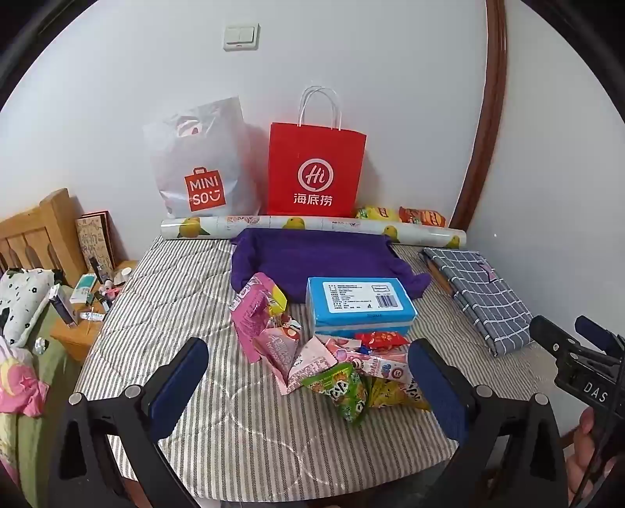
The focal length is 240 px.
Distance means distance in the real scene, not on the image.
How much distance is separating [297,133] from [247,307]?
1.296ft

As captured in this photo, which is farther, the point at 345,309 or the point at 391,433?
the point at 345,309

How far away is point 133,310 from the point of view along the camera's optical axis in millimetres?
334

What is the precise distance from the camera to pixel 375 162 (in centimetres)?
64.3

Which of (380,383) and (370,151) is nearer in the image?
(380,383)

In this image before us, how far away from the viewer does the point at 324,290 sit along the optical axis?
34.8cm

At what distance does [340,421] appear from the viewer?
0.243 m

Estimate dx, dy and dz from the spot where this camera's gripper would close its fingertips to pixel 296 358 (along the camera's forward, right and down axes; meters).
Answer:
(0.157, -0.015, 0.075)

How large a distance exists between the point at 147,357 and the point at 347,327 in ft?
0.957

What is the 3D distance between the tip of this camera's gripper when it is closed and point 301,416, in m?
0.177

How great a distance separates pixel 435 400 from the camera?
2.96 inches

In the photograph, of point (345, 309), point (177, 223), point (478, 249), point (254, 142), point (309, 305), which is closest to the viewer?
point (345, 309)

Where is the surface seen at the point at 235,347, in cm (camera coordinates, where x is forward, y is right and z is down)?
(31.4, -10.2, 10.7)

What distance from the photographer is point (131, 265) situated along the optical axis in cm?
69.1

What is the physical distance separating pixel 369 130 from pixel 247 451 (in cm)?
74.3

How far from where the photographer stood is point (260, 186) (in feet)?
1.991

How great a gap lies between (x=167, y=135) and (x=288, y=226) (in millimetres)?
359

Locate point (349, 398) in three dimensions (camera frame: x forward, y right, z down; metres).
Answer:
(0.237, 0.045, 0.141)

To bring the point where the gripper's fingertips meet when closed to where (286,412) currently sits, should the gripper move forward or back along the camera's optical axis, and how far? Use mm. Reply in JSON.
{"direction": "forward", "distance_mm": 117}

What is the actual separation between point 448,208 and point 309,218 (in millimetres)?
570

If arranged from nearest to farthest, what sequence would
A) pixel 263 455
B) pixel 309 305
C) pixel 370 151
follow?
pixel 263 455 < pixel 309 305 < pixel 370 151

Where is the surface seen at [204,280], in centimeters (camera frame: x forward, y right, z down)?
(42.8, -19.8, 1.7)

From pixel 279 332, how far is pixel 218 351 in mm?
101

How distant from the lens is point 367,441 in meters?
0.221

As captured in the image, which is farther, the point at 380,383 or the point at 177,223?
the point at 177,223

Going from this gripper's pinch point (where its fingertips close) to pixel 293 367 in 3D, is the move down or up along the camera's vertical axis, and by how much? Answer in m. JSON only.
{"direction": "down", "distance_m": 0.083}

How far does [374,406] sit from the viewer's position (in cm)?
26.0
